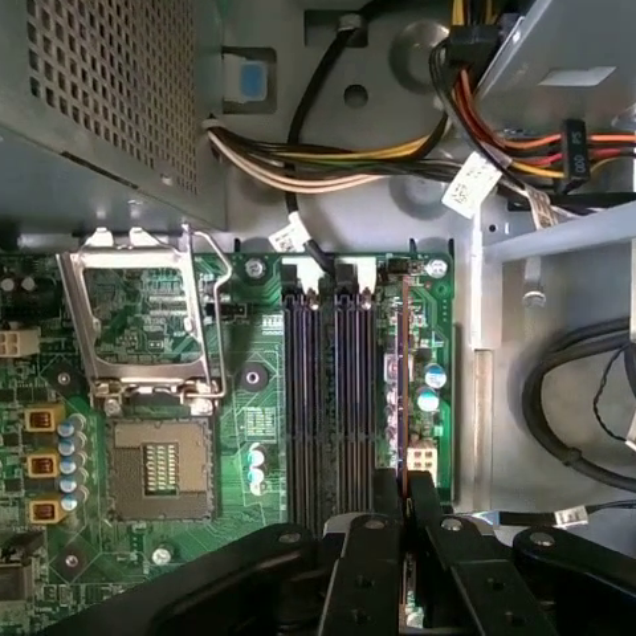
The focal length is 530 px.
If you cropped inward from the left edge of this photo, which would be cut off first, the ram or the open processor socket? the open processor socket
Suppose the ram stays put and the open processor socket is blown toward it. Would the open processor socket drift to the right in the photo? yes
